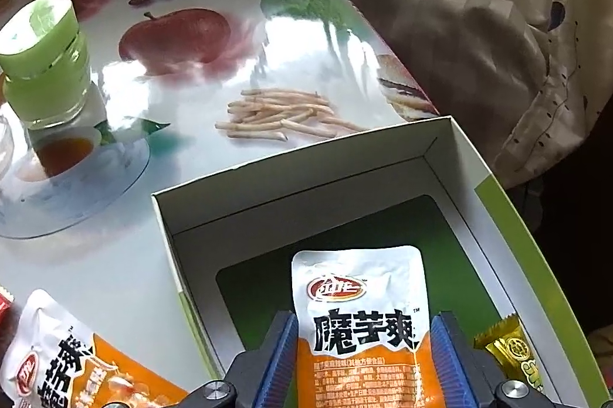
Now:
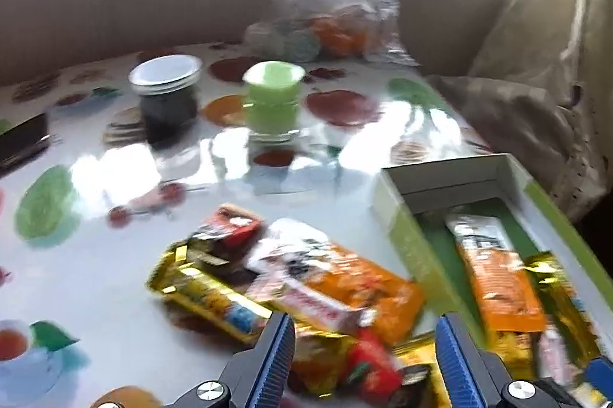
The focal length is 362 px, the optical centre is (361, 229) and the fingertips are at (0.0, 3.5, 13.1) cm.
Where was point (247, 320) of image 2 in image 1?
out of view
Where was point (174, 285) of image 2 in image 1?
out of view
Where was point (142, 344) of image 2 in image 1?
out of view
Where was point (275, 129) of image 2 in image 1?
[47, 111]
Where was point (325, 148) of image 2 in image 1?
[139, 123]
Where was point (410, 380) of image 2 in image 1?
out of view
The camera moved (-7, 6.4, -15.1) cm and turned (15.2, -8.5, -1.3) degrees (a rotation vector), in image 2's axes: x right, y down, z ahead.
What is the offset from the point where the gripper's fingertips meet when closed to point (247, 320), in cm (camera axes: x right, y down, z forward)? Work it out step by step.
Match in image 1: out of view, so can't triangulate
Depth: about 19.0 cm
Right of the camera: about -6.4 cm
Down from the camera: about 5.0 cm
Offset = (right, down, depth) - fingertips = (-6.4, 5.0, 19.0) - (0.0, 3.5, 13.1) = (-6.4, 1.5, 5.9) cm
Would the fingertips close on that exact spot? no
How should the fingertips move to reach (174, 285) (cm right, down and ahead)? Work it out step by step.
Match in image 1: out of view, so can't triangulate
Depth: about 20.0 cm
Right of the camera: about -11.5 cm
Down from the camera: about 3.5 cm
Offset = (right, down, depth) - fingertips = (-11.5, 3.5, 20.0) - (0.0, 3.5, 13.1) = (-11.5, 0.0, 6.9) cm
Would the fingertips close on that exact spot? no
